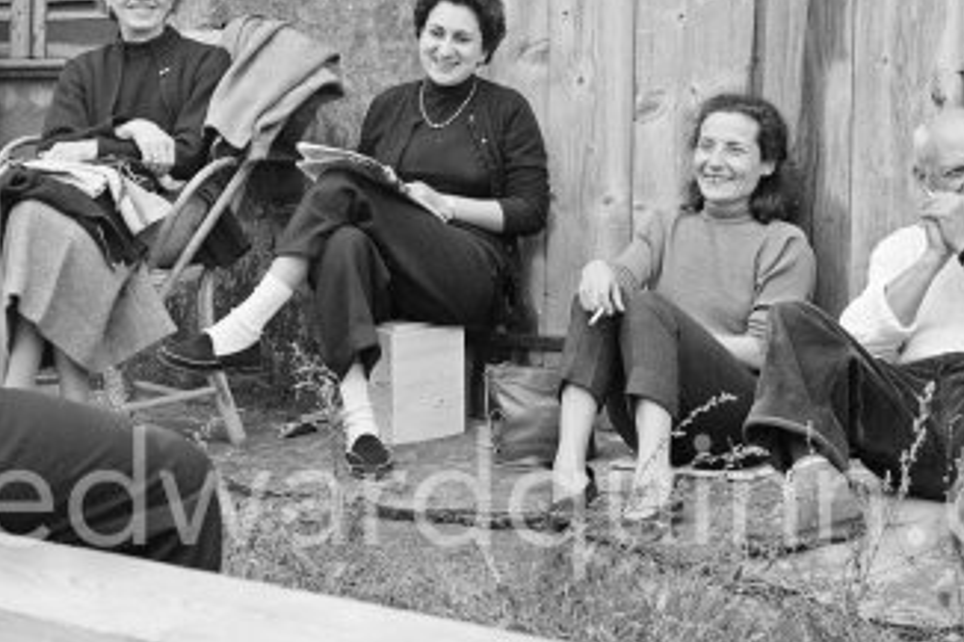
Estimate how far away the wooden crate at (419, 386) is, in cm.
578.9
